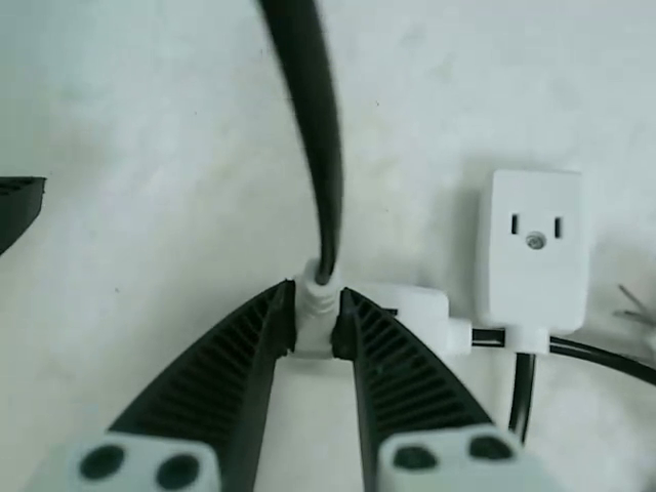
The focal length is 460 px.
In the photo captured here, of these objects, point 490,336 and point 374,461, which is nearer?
point 374,461

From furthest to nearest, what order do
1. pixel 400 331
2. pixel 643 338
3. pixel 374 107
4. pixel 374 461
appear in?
pixel 374 107
pixel 643 338
pixel 400 331
pixel 374 461

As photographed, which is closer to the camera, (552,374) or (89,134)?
(552,374)

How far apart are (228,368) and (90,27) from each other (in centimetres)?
16.1

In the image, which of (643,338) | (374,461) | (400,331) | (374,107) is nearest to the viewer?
(374,461)

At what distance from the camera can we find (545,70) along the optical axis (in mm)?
155

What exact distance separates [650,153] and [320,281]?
0.370 feet

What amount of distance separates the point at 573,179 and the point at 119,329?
0.500 feet

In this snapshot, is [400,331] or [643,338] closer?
[400,331]

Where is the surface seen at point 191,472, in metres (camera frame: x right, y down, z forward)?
(-0.020, 0.036, 0.073)

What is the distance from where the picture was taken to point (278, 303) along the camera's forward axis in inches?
4.82

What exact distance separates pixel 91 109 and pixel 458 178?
0.138 meters

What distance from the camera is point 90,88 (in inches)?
7.11

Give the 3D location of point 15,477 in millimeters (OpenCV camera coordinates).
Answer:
(-100, 78, 151)

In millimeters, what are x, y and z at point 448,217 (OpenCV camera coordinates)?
(41, -7, 150)

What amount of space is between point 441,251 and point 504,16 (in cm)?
8.5

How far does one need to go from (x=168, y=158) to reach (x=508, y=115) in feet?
0.389

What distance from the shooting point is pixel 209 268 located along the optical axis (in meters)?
0.158

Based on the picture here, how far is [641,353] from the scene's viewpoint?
13.4 centimetres

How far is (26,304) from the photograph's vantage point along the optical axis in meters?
0.163

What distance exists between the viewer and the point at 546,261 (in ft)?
0.448

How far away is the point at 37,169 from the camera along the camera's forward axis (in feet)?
0.575

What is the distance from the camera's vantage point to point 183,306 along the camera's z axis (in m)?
0.156
